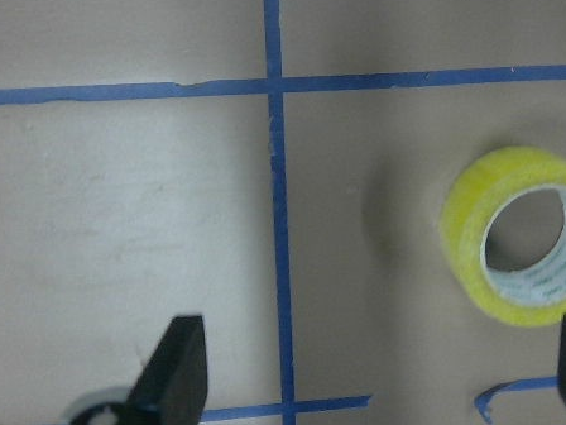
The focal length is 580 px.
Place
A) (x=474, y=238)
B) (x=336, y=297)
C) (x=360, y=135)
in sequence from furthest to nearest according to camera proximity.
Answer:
(x=336, y=297) → (x=360, y=135) → (x=474, y=238)

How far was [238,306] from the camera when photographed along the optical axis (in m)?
0.402

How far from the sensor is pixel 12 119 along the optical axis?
0.368 m

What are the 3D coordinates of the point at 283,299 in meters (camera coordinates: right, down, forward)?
(0.001, 0.059, 0.402)

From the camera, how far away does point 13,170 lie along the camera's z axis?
1.233 feet

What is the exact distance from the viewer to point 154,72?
14.33 inches

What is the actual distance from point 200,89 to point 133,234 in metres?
0.103

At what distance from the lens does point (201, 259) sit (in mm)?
394

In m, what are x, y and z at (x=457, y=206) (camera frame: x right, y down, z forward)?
(0.112, -0.003, 0.366)

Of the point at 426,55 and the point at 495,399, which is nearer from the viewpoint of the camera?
the point at 426,55

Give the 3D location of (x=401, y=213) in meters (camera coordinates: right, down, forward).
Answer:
(0.080, 0.001, 0.391)

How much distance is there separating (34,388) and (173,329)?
326 mm

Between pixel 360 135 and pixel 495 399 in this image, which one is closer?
pixel 360 135

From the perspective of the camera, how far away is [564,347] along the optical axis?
13.0cm

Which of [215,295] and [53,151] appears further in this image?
[215,295]

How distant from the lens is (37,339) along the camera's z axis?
40.3cm

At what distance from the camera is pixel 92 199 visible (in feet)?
1.253

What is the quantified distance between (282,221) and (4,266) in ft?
0.586

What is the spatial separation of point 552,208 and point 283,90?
0.669 feet

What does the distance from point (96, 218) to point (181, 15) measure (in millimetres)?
138

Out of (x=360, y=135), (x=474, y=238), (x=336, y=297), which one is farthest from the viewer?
(x=336, y=297)

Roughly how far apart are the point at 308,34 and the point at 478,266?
0.586 feet

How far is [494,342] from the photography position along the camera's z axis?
0.415 meters
